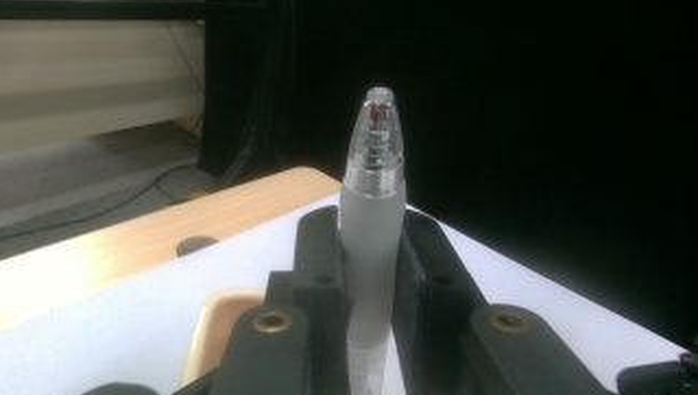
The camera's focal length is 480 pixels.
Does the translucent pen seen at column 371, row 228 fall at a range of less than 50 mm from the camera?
nope
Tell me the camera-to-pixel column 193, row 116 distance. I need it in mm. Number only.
2055
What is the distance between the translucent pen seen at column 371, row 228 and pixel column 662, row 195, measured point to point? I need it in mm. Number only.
1025
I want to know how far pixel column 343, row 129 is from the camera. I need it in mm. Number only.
1388
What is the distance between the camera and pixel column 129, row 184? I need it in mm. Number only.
1726
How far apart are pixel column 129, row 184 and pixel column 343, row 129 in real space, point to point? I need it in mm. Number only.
884
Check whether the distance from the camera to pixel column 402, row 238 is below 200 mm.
yep
